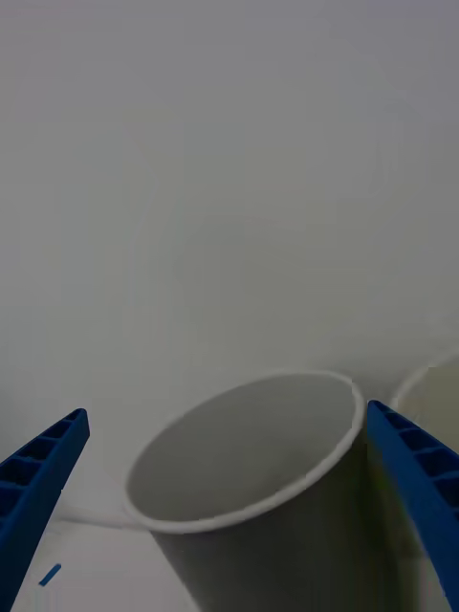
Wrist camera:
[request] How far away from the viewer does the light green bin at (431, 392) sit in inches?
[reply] The light green bin at (431, 392) sits about 10.8in away.
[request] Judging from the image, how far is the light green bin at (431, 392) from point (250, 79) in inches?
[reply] I get 11.4in.
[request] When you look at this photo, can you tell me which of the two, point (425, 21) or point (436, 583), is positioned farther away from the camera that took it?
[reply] point (436, 583)
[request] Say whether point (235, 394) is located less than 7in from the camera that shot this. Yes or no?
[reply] no
